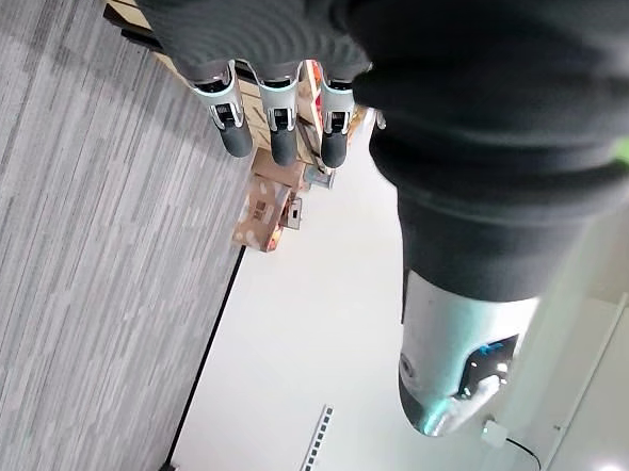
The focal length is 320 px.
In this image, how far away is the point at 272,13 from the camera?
70 millimetres

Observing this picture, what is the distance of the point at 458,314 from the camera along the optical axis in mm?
77

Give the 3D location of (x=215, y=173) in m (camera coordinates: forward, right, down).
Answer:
(1.917, -0.580, -0.368)

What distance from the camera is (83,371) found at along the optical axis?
135.8 cm

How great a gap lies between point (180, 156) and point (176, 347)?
55.10 inches

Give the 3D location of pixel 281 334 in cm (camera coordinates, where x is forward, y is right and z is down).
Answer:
(272.1, -27.4, 83.7)

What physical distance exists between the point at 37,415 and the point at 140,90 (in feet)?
4.061

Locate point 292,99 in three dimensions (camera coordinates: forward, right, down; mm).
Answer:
(156, -10, -65)

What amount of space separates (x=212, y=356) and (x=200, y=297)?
74.4cm

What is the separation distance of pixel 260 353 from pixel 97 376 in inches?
56.16

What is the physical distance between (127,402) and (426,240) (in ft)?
7.442

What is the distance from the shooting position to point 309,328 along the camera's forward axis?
2.700m

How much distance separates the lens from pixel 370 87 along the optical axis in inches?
2.57

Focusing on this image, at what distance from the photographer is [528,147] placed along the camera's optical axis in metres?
0.055

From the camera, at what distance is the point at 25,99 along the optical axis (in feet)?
2.554

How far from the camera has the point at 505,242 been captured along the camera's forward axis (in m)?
0.066

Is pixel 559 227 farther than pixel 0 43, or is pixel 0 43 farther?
pixel 0 43

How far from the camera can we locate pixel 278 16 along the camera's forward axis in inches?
2.78

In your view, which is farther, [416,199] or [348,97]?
[348,97]

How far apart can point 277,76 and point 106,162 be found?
1.186 metres

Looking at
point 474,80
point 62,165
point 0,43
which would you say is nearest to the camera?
point 474,80

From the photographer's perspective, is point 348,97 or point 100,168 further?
point 100,168

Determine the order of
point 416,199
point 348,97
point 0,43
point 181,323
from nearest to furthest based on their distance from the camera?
point 416,199, point 348,97, point 0,43, point 181,323
